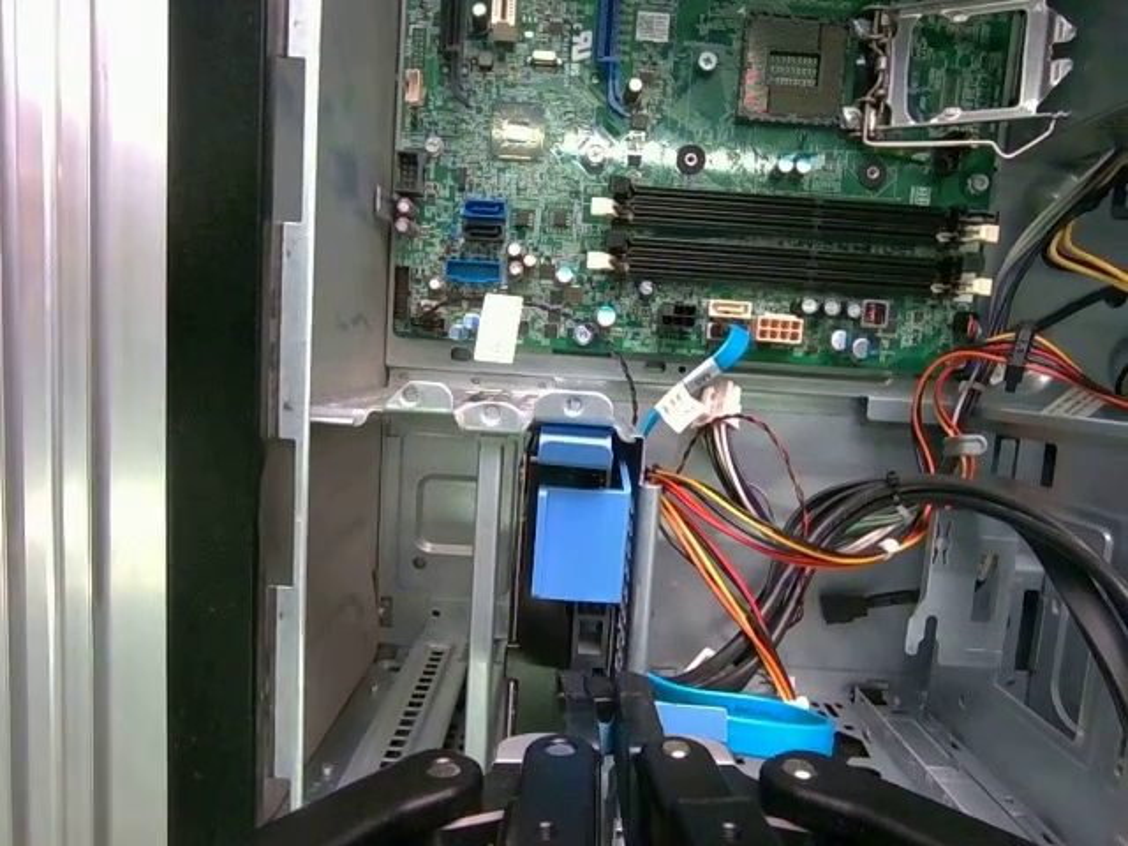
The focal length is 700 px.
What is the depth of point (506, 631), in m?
0.166
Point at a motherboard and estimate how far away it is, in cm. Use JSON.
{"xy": [644, 168], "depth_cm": 28.7}
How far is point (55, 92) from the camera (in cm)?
30.1
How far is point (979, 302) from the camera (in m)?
0.290
